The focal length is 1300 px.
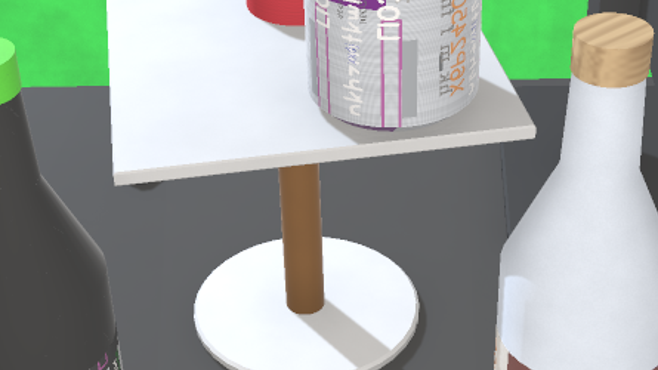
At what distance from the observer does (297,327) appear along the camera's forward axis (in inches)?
32.28

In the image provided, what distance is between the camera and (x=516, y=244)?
0.571 metres

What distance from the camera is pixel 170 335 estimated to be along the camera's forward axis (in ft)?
2.718

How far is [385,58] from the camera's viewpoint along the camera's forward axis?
0.614 meters

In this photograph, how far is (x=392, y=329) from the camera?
81.7 centimetres

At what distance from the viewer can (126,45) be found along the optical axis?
28.62 inches
